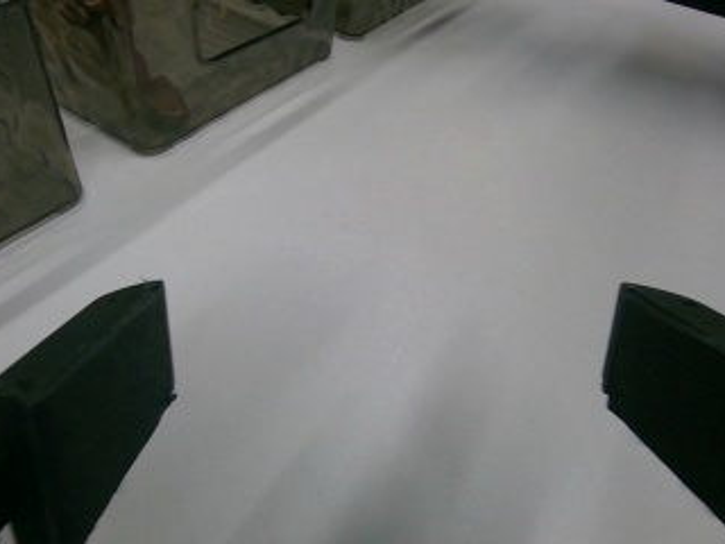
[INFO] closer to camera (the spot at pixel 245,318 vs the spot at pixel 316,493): the spot at pixel 316,493
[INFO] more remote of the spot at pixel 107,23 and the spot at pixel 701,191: the spot at pixel 701,191
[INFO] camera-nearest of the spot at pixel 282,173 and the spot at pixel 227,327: the spot at pixel 227,327
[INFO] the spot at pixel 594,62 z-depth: 35.9 cm
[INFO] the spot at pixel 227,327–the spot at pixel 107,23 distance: 12.1 cm
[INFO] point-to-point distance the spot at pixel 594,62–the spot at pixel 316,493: 35.7 cm
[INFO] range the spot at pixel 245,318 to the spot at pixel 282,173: 8.3 cm
